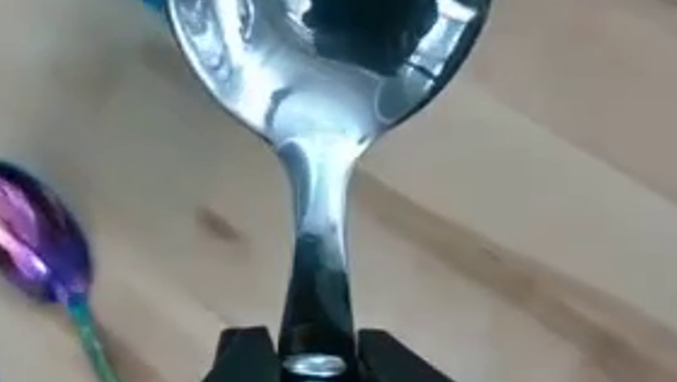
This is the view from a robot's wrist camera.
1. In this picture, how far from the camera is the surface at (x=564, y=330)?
10.4 inches from the camera.
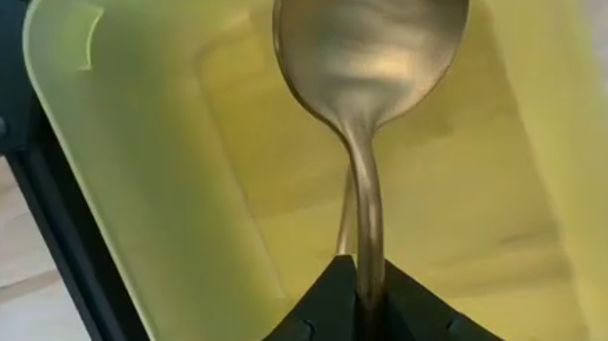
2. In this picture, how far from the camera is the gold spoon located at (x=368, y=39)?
3.7 inches from the camera.
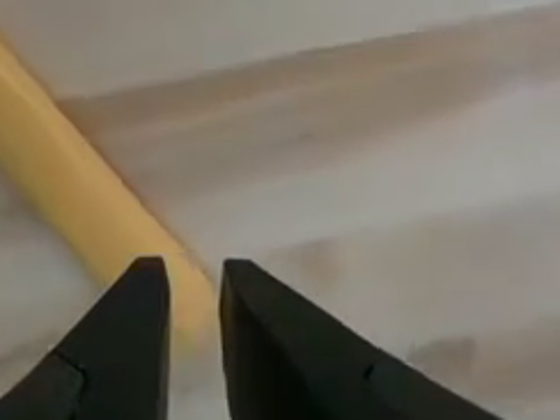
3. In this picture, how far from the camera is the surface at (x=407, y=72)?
5.8 inches from the camera.
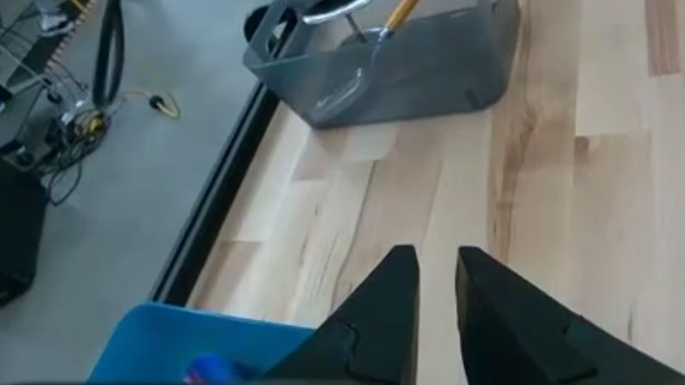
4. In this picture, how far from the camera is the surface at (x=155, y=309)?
13.0 inches from the camera.
